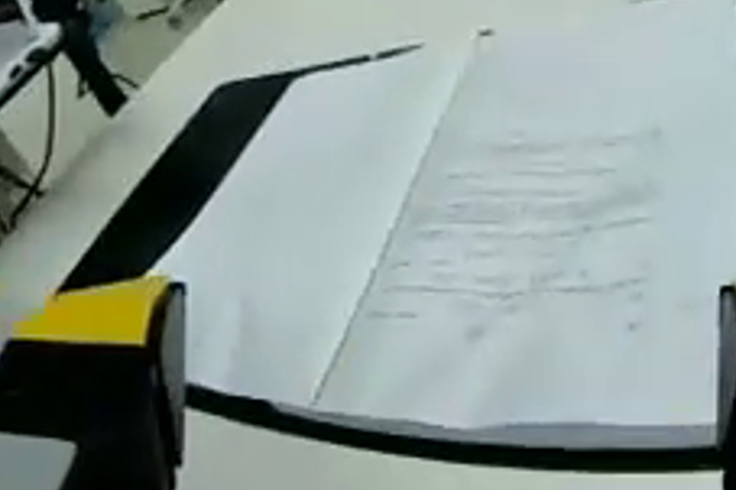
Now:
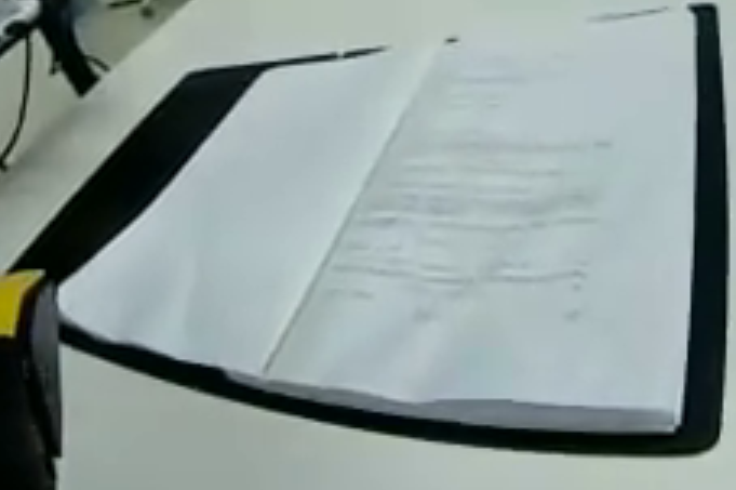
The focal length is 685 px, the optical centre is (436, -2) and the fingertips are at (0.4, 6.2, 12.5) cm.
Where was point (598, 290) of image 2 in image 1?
[659, 297]
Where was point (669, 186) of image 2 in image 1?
[725, 178]
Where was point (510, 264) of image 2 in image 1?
[565, 273]
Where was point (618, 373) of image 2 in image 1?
[684, 386]
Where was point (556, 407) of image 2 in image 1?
[621, 426]
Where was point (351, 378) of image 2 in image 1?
[404, 404]
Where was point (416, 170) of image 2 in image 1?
[460, 177]
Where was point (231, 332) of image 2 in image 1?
[278, 361]
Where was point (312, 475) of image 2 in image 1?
out of view
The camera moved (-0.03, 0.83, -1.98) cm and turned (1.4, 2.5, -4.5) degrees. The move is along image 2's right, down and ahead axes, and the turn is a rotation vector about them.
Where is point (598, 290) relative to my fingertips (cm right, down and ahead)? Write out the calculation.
In image 1: (659, 297)
Lens distortion: too large to triangulate
Estimated depth: about 26.6 cm
Right of the camera: about 6.9 cm
Down from the camera: about 12.4 cm
Offset = (right, down, depth) - fingertips = (6.9, 12.4, 26.6) - (0.4, 6.2, 12.5) = (6.5, 6.2, 14.1) cm
Between the fingers? no
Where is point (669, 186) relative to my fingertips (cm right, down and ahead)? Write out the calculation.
In image 1: (725, 178)
Lens distortion: too large to triangulate
Estimated depth: about 30.9 cm
Right of the camera: about 11.3 cm
Down from the camera: about 9.1 cm
Offset = (right, down, depth) - fingertips = (11.3, 9.1, 30.9) - (0.4, 6.2, 12.5) = (10.9, 2.9, 18.4) cm
Between the fingers? no
